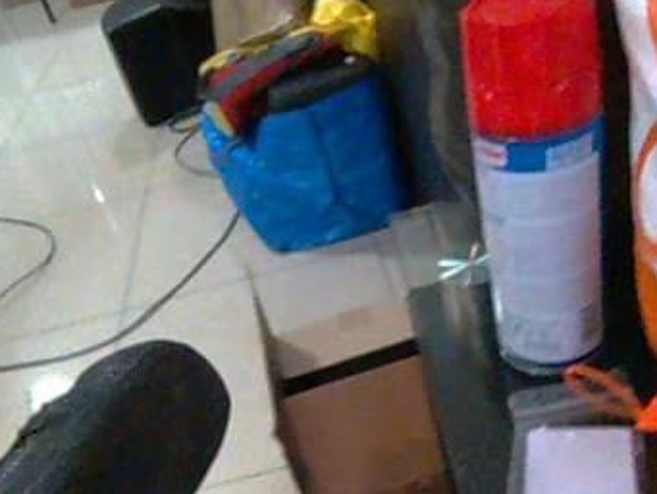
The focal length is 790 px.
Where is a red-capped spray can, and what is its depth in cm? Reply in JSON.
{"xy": [526, 29], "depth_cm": 30.5}
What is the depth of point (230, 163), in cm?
145.9
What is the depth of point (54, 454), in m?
0.071
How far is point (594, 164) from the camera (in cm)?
34.7
